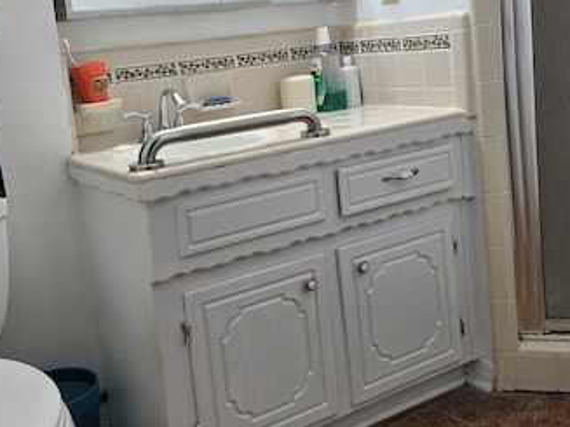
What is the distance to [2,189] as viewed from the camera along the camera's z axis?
1.59 m

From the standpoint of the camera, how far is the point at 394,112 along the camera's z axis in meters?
2.09

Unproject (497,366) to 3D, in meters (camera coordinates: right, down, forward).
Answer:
(0.60, 0.43, 2.16)

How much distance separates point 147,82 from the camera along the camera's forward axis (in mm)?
1993

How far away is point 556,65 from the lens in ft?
6.72

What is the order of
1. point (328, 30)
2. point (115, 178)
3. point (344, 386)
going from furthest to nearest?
1. point (328, 30)
2. point (344, 386)
3. point (115, 178)

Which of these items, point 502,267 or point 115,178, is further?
point 502,267

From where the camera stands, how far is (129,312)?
66.8 inches

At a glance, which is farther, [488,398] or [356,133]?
[488,398]

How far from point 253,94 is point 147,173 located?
2.58 feet

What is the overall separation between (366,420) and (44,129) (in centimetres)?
115

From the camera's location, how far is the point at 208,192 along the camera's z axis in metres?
1.58

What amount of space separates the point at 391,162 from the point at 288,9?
67 cm

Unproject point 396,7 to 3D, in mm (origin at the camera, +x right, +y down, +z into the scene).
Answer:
(333, -616, 2161)

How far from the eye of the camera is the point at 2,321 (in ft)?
5.40

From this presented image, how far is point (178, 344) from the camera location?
1616 mm

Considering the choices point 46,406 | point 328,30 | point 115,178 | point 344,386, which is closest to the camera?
point 46,406

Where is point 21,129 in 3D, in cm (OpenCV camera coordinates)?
(-65, -21, 175)

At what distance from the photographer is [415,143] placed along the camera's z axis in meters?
1.92

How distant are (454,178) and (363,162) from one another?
1.08 ft

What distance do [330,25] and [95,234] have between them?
3.45 feet

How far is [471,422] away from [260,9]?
131 centimetres

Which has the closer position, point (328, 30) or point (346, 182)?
point (346, 182)
